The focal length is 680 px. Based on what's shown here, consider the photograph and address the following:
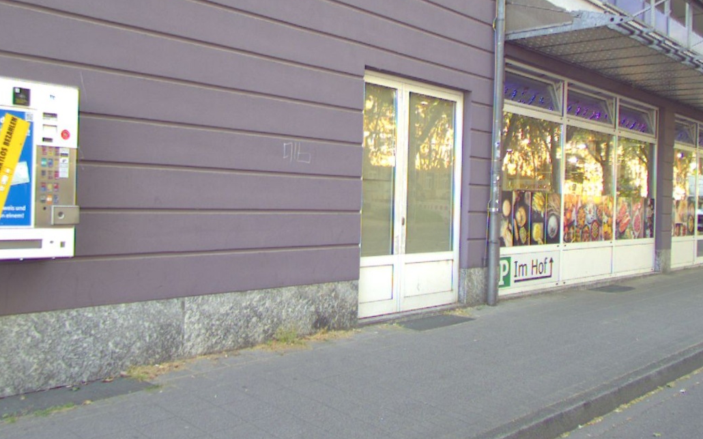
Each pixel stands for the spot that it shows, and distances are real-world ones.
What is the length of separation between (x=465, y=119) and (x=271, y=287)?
3.52m

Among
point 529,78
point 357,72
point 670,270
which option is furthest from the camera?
point 670,270

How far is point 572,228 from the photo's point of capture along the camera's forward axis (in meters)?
10.5

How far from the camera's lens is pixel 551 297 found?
904cm

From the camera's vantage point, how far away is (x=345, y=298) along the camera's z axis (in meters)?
6.46

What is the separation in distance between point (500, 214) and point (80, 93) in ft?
17.8

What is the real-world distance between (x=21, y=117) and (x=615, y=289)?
8758mm

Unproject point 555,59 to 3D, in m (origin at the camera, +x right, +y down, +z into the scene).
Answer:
(2.77, -2.11, 9.53)

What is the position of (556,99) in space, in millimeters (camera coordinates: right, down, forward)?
(2955, -1692, 10153)

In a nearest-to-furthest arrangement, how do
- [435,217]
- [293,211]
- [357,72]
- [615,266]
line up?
[293,211] < [357,72] < [435,217] < [615,266]

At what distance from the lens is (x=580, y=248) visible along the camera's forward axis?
1067cm

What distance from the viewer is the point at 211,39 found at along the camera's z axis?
16.8 ft

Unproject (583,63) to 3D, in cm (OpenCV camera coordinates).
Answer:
(337, -221, 1025)

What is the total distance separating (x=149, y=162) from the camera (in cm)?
478

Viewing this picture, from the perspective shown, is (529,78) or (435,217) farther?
(529,78)

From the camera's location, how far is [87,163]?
173 inches

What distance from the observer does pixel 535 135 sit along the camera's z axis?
65.8 ft

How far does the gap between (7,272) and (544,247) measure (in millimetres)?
7470

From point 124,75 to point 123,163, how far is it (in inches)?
23.3

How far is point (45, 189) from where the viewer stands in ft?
12.8

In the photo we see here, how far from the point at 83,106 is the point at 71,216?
791 mm

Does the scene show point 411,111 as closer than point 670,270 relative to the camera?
Yes

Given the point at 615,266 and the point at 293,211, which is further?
the point at 615,266
